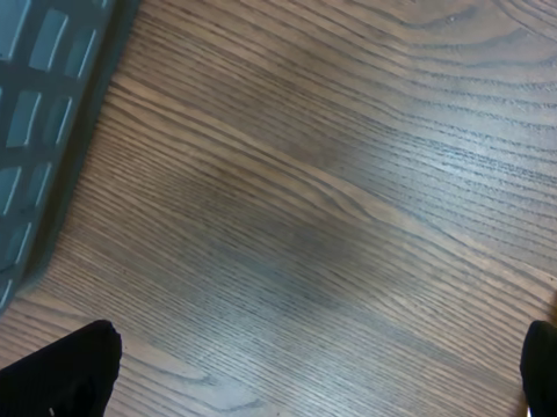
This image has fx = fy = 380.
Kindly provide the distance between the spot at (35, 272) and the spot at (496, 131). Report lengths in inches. 12.0 in.
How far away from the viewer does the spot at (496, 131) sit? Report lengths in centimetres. 21.0 cm.
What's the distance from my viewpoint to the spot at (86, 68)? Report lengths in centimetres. 20.6 cm.
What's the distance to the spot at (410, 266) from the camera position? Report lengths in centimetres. 23.0 cm.
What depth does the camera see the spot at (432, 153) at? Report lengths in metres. 0.219 m.
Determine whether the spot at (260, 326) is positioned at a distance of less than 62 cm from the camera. Yes.
